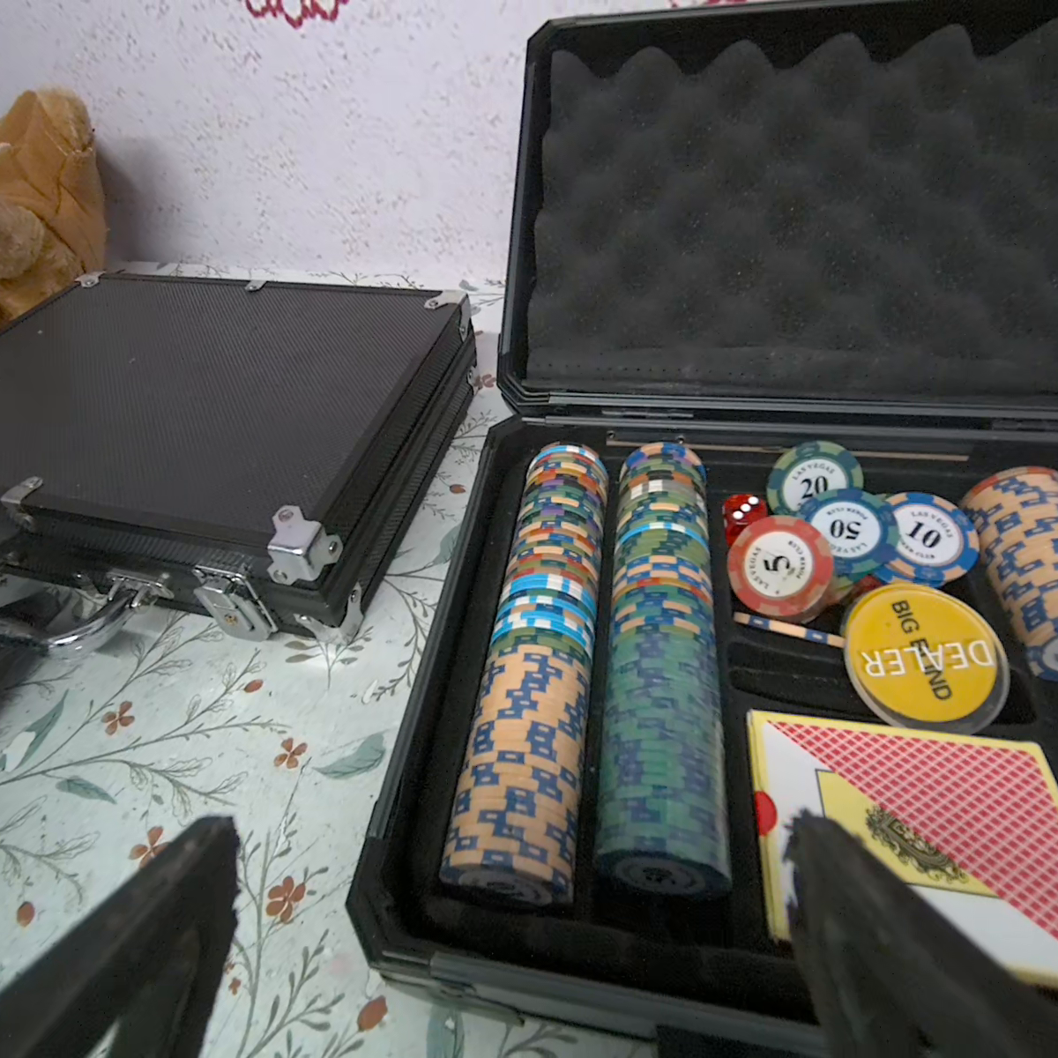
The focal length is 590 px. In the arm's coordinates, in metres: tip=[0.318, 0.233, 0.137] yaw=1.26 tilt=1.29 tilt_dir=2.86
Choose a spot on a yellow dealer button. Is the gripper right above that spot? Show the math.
Yellow dealer button: at (927, 655)
Spot straight below the gripper: (556, 972)
Error right in the image ~ 0.133 m
Error up in the image ~ 0.088 m
Image right, in the arm's axes = (cos(yaw), sin(yaw)) = (cos(1.26), sin(1.26)) = (0.306, 0.952)
Image up, in the arm's axes = (-sin(yaw), cos(yaw)) = (-0.952, 0.306)
Move = error right * image right + error up * image up = 0.133 * (0.306, 0.952) + 0.088 * (-0.952, 0.306) = (-0.043, 0.154) m
New position = tip + move = (0.318, 0.233) + (-0.043, 0.154) = (0.275, 0.387) m
Distance to move = sqrt((-0.043)**2 + 0.154**2) = 0.160 m
Lined up (within 0.02 m)? 0.160 >= 0.02, so no
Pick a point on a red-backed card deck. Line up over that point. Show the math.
Red-backed card deck: at (960, 825)
Spot straight below the gripper: (556, 972)
Error right in the image ~ 0.119 m
Error up in the image ~ 0.035 m
Image right, in the arm's axes = (cos(yaw), sin(yaw)) = (cos(1.26), sin(1.26)) = (0.306, 0.952)
Image up, in the arm's axes = (-sin(yaw), cos(yaw)) = (-0.952, 0.306)
Move = error right * image right + error up * image up = 0.119 * (0.306, 0.952) + 0.035 * (-0.952, 0.306) = (0.003, 0.124) m
New position = tip + move = (0.318, 0.233) + (0.003, 0.124) = (0.321, 0.357) m
Distance to move = sqrt(0.003**2 + 0.124**2) = 0.124 m
Lined up before moving (within 0.02 m)? 0.124 >= 0.02, so no
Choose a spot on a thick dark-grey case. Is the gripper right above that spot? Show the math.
Thick dark-grey case: at (409, 805)
Spot straight below the gripper: (556, 972)
Error right in the image ~ -0.044 m
Error up in the image ~ 0.041 m
Image right, in the arm's axes = (cos(yaw), sin(yaw)) = (cos(1.26), sin(1.26)) = (0.306, 0.952)
Image up, in the arm's axes = (-sin(yaw), cos(yaw)) = (-0.952, 0.306)
Move = error right * image right + error up * image up = -0.044 * (0.306, 0.952) + 0.041 * (-0.952, 0.306) = (-0.052, -0.029) m
New position = tip + move = (0.318, 0.233) + (-0.052, -0.029) = (0.266, 0.204) m
Distance to move = sqrt((-0.052)**2 + (-0.029)**2) = 0.060 m
Lined up (within 0.02 m)? 0.060 >= 0.02, so no
